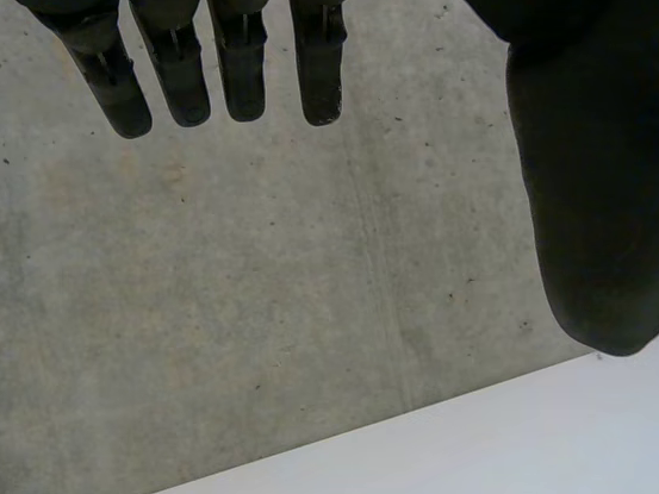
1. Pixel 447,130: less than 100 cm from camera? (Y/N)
Y
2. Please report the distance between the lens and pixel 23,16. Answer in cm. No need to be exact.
Approximately 59 cm.
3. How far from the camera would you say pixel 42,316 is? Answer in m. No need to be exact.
The depth is 0.59 m.
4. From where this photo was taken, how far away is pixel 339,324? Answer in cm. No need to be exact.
Somewhere near 67 cm.
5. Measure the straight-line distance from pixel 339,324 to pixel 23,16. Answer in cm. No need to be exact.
It's about 57 cm.
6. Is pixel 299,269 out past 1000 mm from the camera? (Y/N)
N
